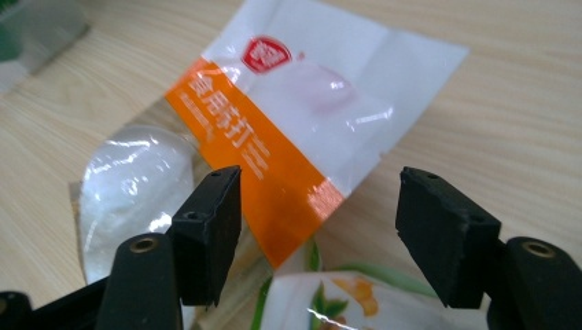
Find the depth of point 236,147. Roughly 0.14 meters.
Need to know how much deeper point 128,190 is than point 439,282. Roughly 0.08 meters.
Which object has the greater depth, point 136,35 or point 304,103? Point 136,35.
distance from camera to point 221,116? Roughly 0.16 meters.
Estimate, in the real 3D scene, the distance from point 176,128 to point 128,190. Roughly 0.04 meters.
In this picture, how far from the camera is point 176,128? Roughly 0.17 meters.
